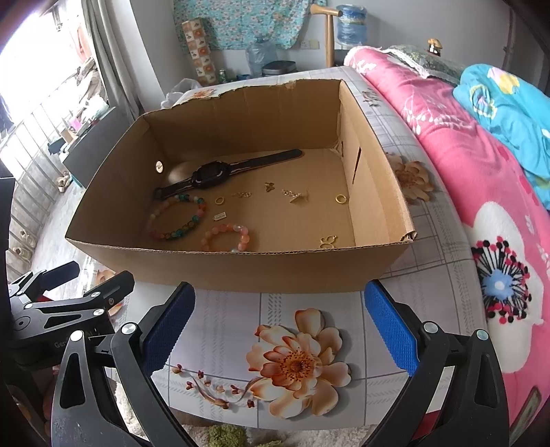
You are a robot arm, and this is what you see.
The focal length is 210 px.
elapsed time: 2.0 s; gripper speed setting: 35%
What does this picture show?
It shows an open cardboard box with a watch and jewellery inside, on a flower-printed surface with black and blue gripper parts in front of it.
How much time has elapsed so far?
The elapsed time is 2.0 seconds.
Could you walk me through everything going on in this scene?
An open cardboard box holding a dark watch, beaded bracelets and several small metal pieces sits on a surface with a large flower print. Black robotic gripper parts with blue tips reach in from the bottom and left. Around it are bright floral bedding on the right, a patterned teal cloth and water bottles at the back, and a bright window on the left.
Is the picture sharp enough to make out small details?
Yes, it's mostly sharp and well lit, though the window area at the upper left is very bright.
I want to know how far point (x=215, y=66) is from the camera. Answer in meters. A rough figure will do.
Roughly 1.55 m
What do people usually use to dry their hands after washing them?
A towel
